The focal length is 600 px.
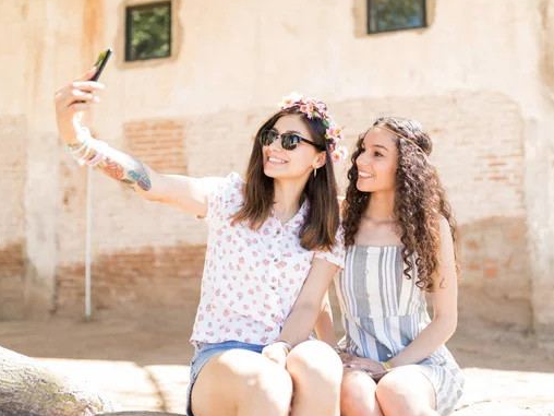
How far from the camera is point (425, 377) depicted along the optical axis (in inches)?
93.3

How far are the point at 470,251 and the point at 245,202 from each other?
15.8 ft

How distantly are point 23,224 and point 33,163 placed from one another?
86cm

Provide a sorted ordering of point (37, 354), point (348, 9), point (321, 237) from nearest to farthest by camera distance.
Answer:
point (321, 237) → point (37, 354) → point (348, 9)

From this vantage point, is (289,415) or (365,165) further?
(365,165)

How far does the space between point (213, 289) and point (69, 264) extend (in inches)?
250

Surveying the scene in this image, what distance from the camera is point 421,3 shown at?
289 inches

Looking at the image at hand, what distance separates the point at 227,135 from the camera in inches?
307

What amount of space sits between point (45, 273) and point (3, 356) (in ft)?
19.6

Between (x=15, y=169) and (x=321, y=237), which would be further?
(x=15, y=169)

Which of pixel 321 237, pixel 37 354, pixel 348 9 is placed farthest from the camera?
pixel 348 9

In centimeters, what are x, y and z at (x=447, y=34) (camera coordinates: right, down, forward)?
(203, -206, 709)

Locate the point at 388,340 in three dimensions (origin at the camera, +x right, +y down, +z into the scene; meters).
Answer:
(0.48, 0.57, 2.58)

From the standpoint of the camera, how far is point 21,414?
2.65m

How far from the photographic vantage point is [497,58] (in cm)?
690

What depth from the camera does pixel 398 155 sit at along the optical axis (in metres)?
2.78

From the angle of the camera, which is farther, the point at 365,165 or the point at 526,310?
the point at 526,310

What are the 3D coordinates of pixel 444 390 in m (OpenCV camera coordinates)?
(0.68, 0.74, 2.42)

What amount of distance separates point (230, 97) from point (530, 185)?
12.6 ft

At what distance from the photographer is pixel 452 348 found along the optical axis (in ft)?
20.5

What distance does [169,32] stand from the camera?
27.4 feet

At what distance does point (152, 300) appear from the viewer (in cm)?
785

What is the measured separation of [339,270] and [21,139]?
23.6 feet
